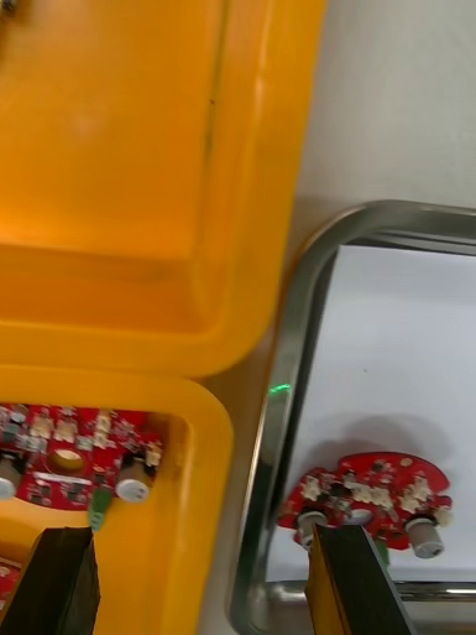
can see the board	yes
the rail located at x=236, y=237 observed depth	not in frame
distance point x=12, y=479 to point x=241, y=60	20.2 centimetres
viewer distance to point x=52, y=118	18.3 centimetres
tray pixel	x=281, y=423
